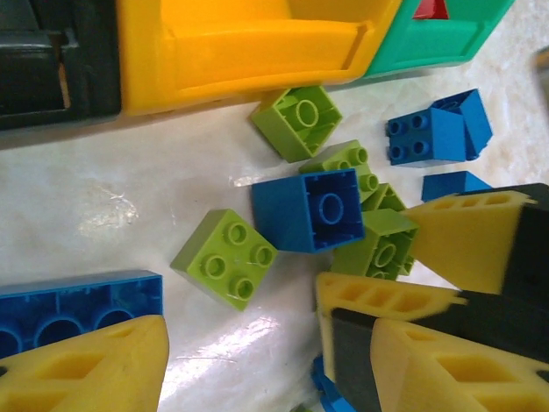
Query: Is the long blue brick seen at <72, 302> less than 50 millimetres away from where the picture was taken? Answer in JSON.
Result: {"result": false}
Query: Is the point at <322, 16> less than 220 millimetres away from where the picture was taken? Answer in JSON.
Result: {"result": true}
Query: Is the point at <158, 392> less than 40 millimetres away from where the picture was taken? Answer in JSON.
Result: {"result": false}
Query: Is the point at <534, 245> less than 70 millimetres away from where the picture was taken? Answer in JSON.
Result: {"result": false}
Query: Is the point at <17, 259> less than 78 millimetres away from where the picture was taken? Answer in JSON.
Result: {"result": false}
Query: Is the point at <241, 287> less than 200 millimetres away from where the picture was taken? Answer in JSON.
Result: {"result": true}
